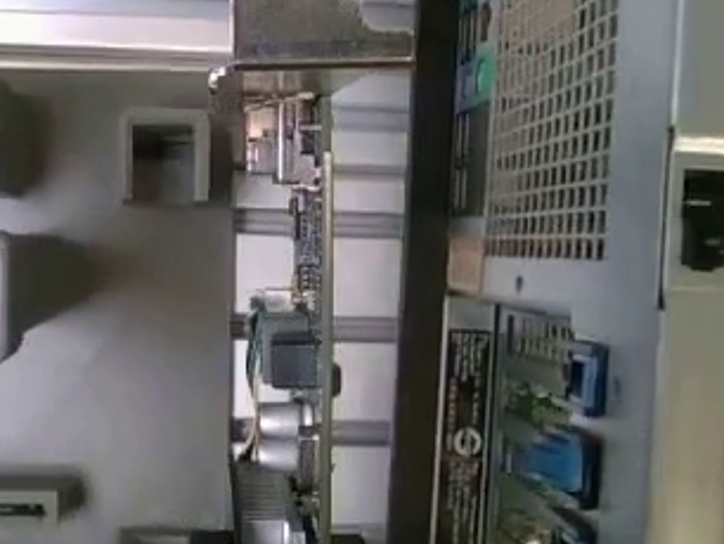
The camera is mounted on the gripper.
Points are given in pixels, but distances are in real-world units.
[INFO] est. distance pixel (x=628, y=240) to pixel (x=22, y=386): 219 millimetres.
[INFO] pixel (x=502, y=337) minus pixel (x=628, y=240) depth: 137 millimetres.
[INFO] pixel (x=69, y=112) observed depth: 328 millimetres.
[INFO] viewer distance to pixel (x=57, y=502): 307 millimetres.
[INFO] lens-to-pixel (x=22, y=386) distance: 325 millimetres.
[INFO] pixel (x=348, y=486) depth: 355 millimetres.
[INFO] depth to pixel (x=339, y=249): 353 millimetres.
